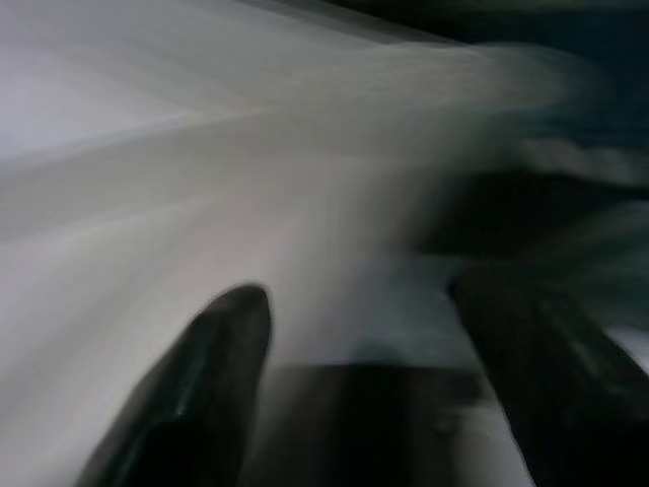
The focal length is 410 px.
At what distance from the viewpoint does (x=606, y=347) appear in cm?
6.1

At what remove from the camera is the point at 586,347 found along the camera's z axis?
0.06 meters

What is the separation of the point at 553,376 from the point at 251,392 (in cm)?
5.4

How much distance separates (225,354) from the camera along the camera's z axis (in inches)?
2.71

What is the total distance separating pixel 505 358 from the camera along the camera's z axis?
0.08 m

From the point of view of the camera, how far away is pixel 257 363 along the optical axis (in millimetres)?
87

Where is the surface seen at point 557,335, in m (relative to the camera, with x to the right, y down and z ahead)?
(0.035, 0.014, 0.064)

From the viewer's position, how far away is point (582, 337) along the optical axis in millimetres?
62

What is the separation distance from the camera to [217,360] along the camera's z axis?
66 millimetres

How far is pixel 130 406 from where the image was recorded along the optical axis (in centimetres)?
5.9

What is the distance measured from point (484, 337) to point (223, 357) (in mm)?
53

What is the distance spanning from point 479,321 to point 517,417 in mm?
21

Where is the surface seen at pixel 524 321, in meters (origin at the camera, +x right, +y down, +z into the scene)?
(0.034, 0.014, 0.071)

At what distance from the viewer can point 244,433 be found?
75 mm

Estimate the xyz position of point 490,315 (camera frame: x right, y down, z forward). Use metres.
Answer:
(0.033, 0.015, 0.083)
